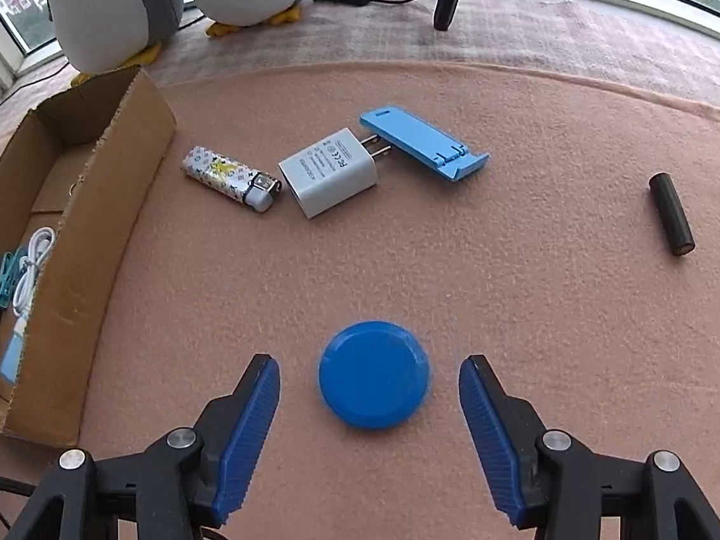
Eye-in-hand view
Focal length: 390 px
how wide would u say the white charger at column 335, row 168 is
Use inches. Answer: 1.9 in
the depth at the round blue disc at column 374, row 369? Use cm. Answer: 16.9 cm
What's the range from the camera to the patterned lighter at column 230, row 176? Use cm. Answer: 23.4 cm
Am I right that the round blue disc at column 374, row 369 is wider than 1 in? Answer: yep
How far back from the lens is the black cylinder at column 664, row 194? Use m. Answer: 0.190 m
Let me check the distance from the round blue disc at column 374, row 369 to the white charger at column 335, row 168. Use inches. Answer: 4.3 in
